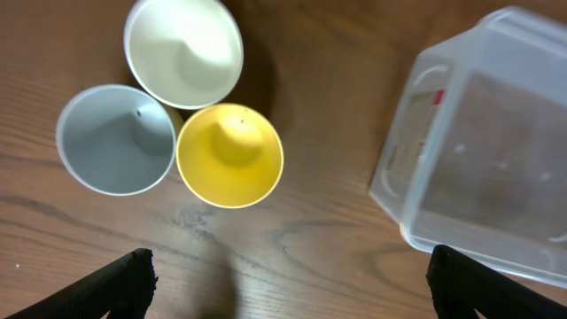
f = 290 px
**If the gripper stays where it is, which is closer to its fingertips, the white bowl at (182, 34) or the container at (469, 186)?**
The white bowl.

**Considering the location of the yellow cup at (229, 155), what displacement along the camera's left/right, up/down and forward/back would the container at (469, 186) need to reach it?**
Left: 26.8 cm, up: 3.5 cm, back: 4.6 cm.

